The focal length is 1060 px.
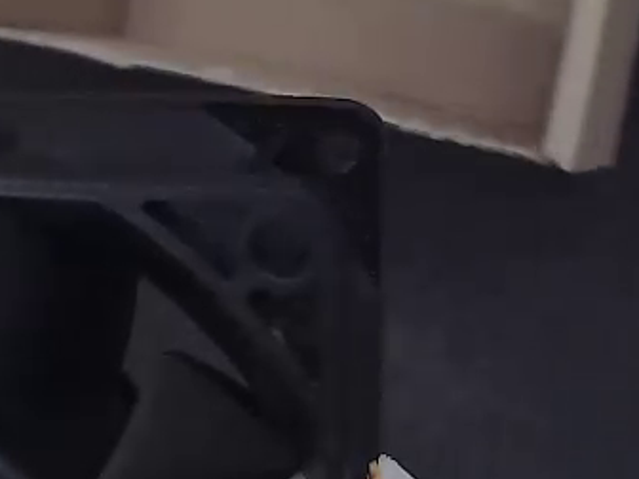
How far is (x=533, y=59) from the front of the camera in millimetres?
298

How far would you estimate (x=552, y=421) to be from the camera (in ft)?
1.01

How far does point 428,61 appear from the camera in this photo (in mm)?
311

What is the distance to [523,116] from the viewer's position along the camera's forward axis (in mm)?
301

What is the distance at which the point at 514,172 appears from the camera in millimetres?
305

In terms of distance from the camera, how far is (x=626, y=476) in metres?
0.30

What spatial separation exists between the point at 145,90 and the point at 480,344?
141 millimetres

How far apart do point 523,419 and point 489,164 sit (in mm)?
78

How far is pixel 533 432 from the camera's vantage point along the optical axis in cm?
30.9

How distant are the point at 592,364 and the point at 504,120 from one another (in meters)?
0.08

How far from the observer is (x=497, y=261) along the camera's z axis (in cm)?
30.9

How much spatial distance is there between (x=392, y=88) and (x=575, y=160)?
0.11 metres

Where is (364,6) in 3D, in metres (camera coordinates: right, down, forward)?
(0.014, -0.072, 0.317)

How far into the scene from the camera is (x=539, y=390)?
1.009ft

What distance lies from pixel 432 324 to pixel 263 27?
4.27 inches

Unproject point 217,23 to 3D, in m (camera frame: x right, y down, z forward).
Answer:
(-0.033, -0.071, 0.336)

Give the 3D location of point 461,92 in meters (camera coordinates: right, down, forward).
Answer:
(0.042, -0.044, 0.308)
